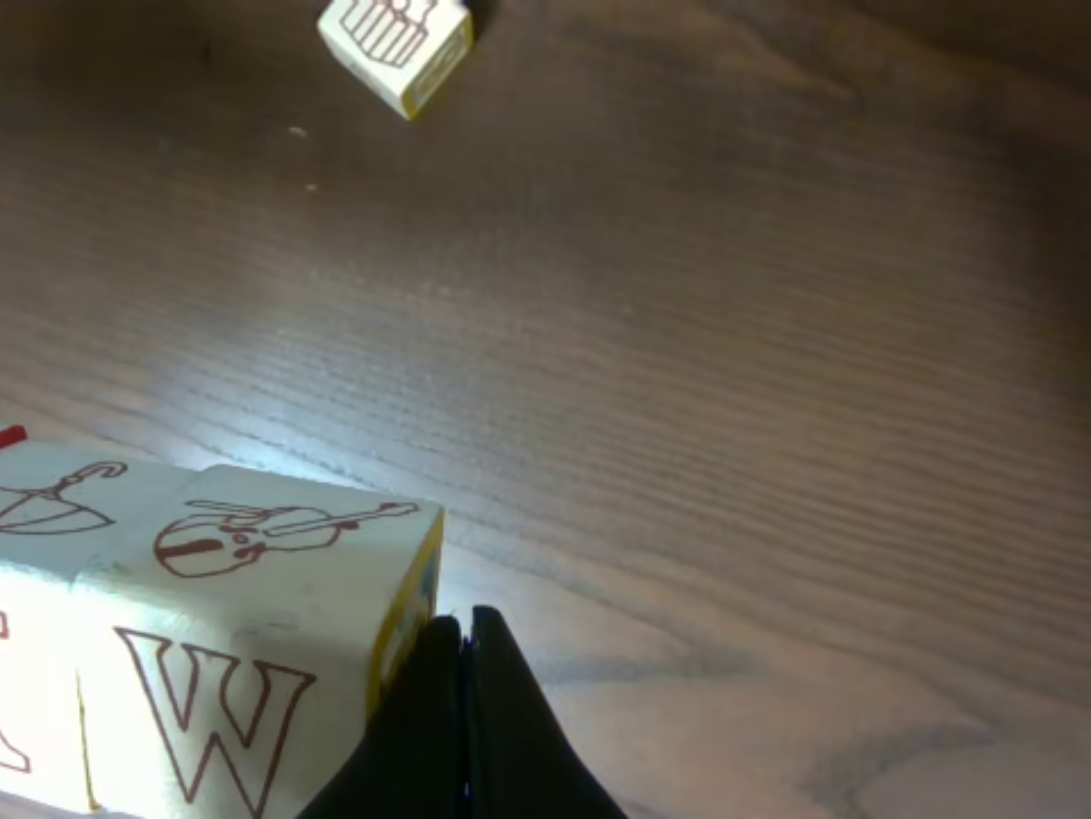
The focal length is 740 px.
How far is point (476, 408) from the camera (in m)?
0.24
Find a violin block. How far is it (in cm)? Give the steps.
Pixel: (253, 613)
Opposite edges: (75, 621), (388, 677)
Span in pixels = sqrt((388 - 75)^2 + (677 - 621)^2) = 318 px
Real span ≈ 3.5 cm
Depth = focal length * real span / span in pixels = 740 * 3.5 / 318 = 8.1 cm
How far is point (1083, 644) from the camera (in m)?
0.24
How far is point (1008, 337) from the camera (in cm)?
22.6
